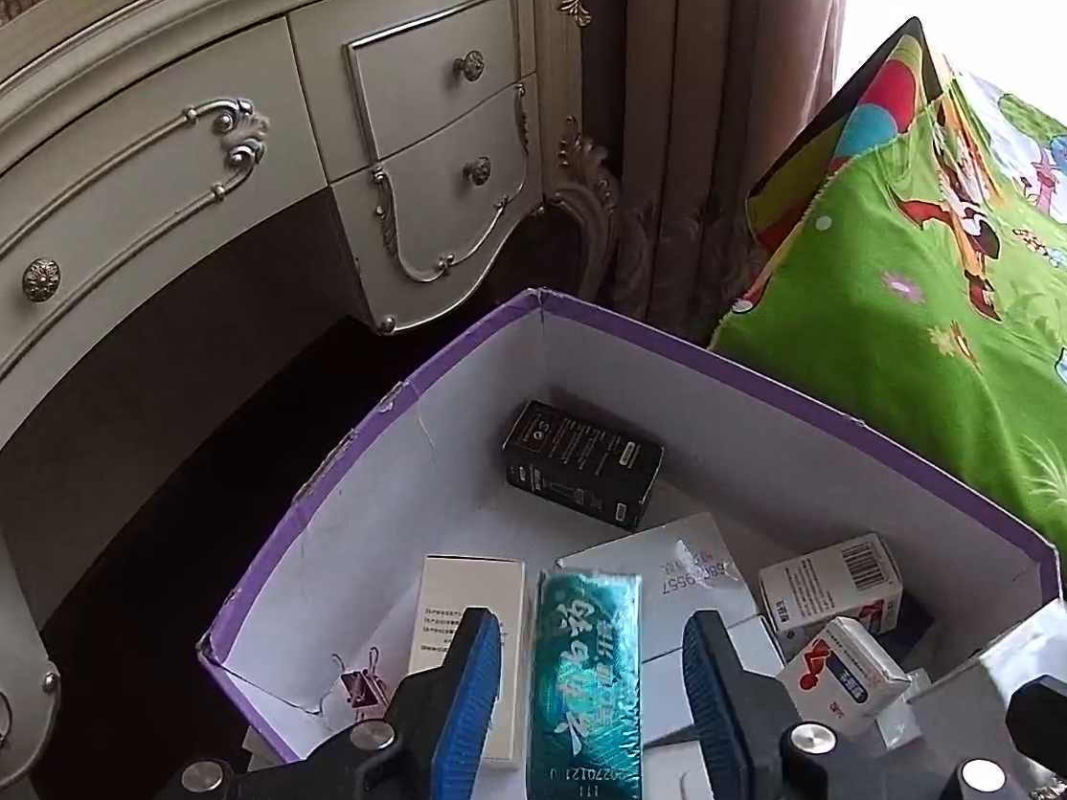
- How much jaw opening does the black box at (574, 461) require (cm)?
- Looks like 5.0 centimeters.
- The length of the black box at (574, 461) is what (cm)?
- It's about 8.5 centimeters long.
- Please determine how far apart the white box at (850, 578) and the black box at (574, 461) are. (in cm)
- Roughly 15.9 centimeters in a straight line.
